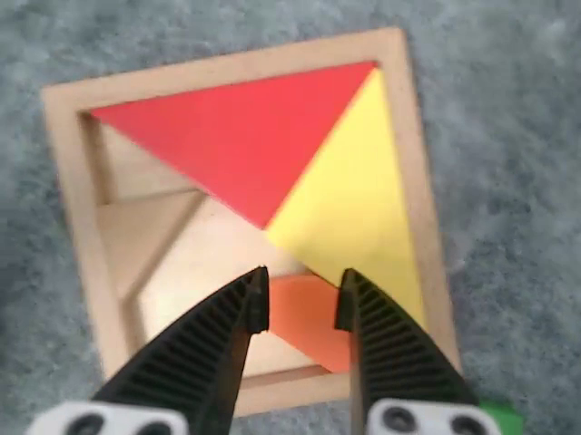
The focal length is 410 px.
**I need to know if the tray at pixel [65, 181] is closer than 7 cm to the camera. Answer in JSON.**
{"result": false}

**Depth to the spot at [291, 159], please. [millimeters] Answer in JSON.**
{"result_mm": 138}

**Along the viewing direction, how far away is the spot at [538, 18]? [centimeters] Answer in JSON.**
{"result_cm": 14.1}

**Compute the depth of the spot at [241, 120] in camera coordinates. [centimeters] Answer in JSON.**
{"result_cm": 13.8}

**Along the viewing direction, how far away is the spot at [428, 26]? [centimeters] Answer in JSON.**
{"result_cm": 14.2}

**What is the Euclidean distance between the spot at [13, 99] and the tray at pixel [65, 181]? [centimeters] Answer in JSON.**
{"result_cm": 3.5}

